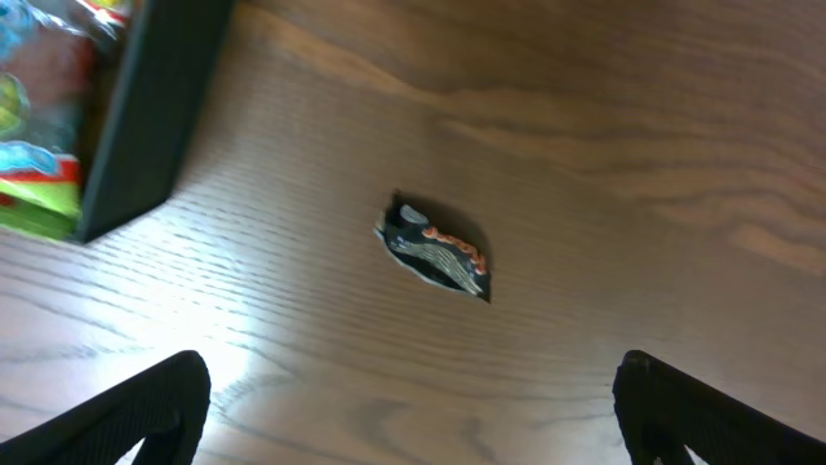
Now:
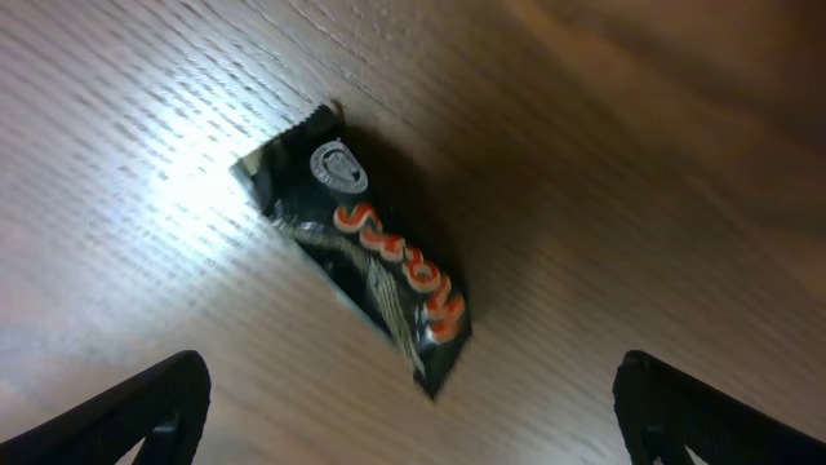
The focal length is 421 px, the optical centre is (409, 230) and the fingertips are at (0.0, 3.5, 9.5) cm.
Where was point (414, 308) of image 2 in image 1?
[466, 262]
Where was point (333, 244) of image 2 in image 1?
[422, 248]
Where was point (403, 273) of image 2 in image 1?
[457, 247]
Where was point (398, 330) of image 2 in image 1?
[461, 277]
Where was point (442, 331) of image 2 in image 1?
[480, 269]
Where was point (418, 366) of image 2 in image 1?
[477, 288]
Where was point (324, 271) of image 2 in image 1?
[414, 268]
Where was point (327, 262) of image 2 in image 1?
[418, 260]
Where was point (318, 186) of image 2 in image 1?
[410, 224]
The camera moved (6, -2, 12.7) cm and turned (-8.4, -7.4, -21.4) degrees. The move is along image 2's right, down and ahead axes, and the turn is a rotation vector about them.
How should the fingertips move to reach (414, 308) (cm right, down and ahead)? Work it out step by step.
Match in image 1: (466, 262)
Lens distortion: small
Corrected for the turn = (466, 262) rotated by (8.4, 7.4, 21.4) degrees = (517, 231)
Shift in x = 517 - 414 = 103 px
Pixels from centre = 517 - 409 = 108 px
Depth = (focal length × move right - pixels from centre × move ahead) / shift = (421 × 6 - 108 × 12.7) / 103 = (2526 - 1371.6) / 103 = 1154.4 / 103 = 11.2 cm
Right of the camera = (x - centre x) × depth / focal length = (414 - 409) × 11.2 / 421 = 0.1 cm
Down from the camera = (y - centre y) × depth / focal length = (308 - 230) × 11.2 / 421 = 2.1 cm
Offset = (right, down, depth) - fingertips = (0.1, 2.1, 11.2) - (0.0, 3.5, 9.5) = (0.1, -1.4, 1.7) cm
Would closing now pinch that exact spot? no
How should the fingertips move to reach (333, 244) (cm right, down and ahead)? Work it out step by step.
Match in image 1: (422, 248)
Lens distortion: small
Corrected for the turn = (422, 248) rotated by (8.4, 7.4, 21.4) degrees = (480, 201)
Shift in x = 480 - 333 = 147 px
Pixels from centre = 480 - 409 = 71 px
Depth = (focal length × move right - pixels from centre × move ahead) / shift = (421 × 6 - 71 × 12.7) / 147 = (2526 - 901.7) / 147 = 1624.3 / 147 = 11.0 cm
Right of the camera = (x - centre x) × depth / focal length = (333 - 409) × 11.0 / 421 = -2.0 cm
Down from the camera = (y - centre y) × depth / focal length = (244 - 230) × 11.0 / 421 = 0.4 cm
Offset = (right, down, depth) - fingertips = (-2.0, 0.4, 11.0) - (0.0, 3.5, 9.5) = (-2.0, -3.1, 1.5) cm
Would closing now pinch that exact spot? no
